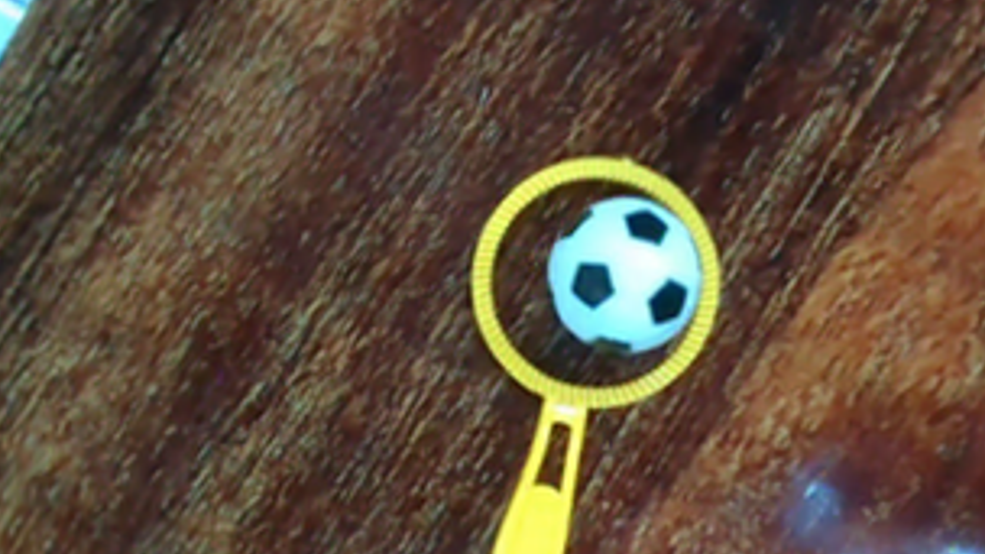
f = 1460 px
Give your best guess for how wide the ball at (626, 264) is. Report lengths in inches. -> 1.3 in
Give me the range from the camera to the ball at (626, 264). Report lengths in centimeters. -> 32.3 cm
